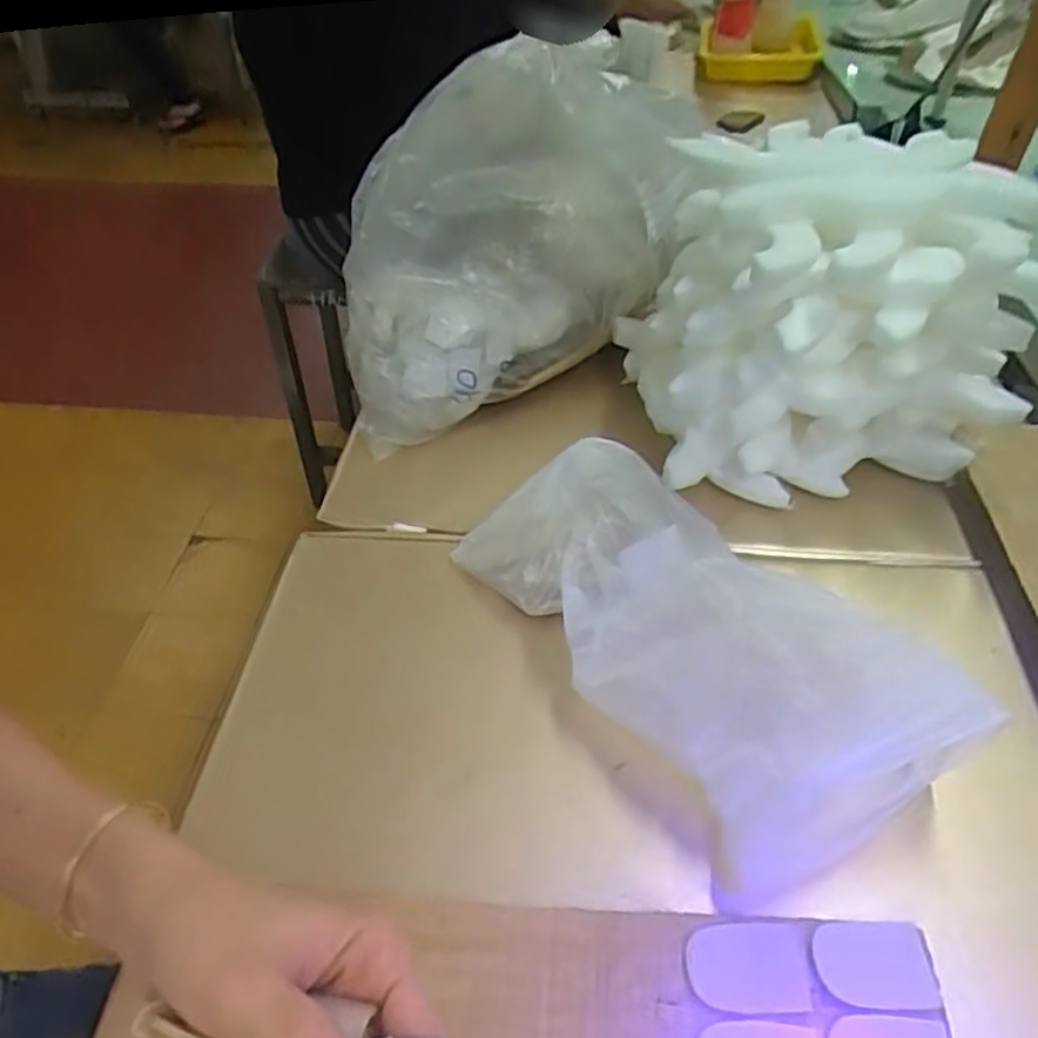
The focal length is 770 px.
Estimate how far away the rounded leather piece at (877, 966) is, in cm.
31.6
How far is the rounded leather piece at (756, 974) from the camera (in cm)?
31.6
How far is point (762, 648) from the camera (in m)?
0.37
